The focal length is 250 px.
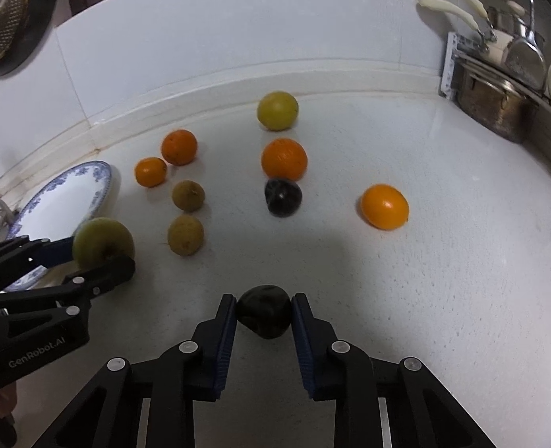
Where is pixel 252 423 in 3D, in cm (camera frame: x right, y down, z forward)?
(-1.1, 10.3, 9.5)

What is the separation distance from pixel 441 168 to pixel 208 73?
0.347 metres

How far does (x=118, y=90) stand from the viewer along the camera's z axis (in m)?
0.283

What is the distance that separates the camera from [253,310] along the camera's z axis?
109 mm

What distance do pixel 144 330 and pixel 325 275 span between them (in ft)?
0.409

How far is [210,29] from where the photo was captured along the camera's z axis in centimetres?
26.6

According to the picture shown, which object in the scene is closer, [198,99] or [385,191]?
[385,191]

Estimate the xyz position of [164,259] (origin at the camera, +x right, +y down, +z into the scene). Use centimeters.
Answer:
(-8.3, 2.6, 16.9)

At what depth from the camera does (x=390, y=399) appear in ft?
0.196

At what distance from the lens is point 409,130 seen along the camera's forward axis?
0.284 metres

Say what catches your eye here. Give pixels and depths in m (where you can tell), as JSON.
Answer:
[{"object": "apple", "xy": [103, 240], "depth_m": 0.136}, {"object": "plate", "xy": [61, 204], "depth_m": 0.230}, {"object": "dark plum", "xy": [264, 311], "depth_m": 0.108}, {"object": "strainer", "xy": [2, 17]}]

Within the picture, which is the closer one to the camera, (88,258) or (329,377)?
(329,377)

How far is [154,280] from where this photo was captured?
15.8cm

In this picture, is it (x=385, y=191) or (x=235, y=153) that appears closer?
(x=385, y=191)

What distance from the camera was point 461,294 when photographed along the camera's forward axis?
0.434 ft

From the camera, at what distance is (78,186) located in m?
0.250

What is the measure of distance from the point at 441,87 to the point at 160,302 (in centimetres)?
63.3

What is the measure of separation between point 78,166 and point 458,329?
0.478 m
